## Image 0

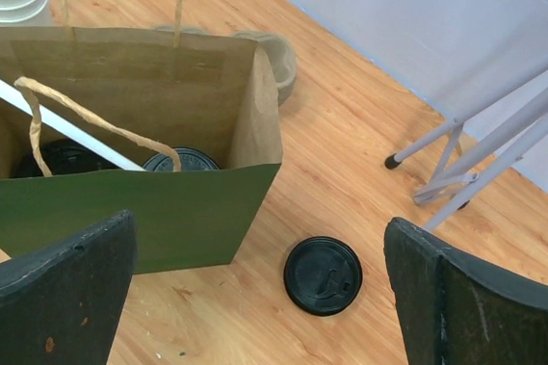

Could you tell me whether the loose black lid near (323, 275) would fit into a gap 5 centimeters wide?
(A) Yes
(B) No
B
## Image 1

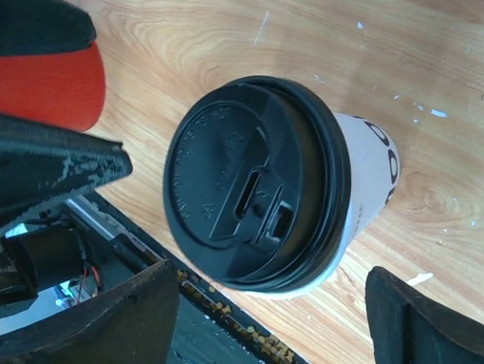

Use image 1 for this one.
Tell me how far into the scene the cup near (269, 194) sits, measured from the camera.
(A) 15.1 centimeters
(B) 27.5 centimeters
A
